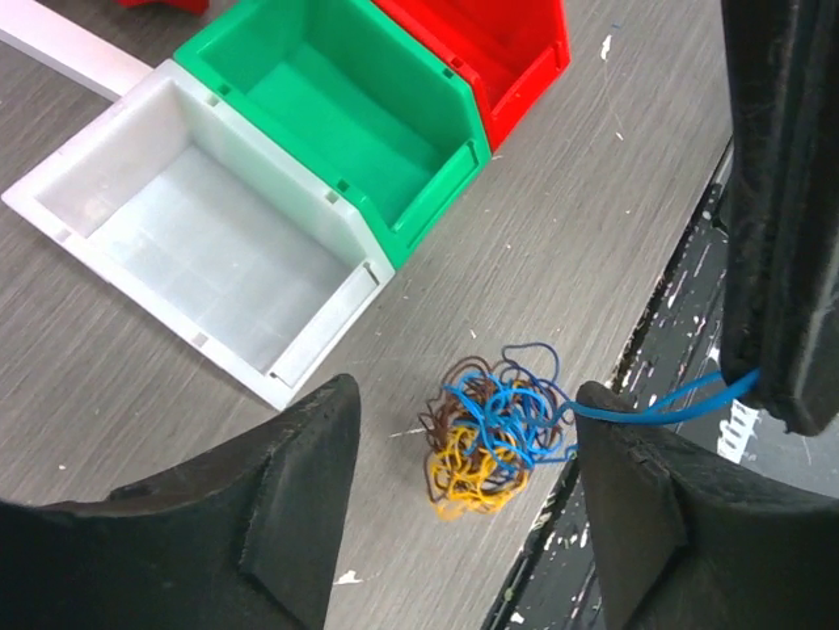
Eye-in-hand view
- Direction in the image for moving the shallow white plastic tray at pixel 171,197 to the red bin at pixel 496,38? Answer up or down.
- Up
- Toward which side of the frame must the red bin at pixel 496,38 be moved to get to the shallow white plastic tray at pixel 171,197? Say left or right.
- Left
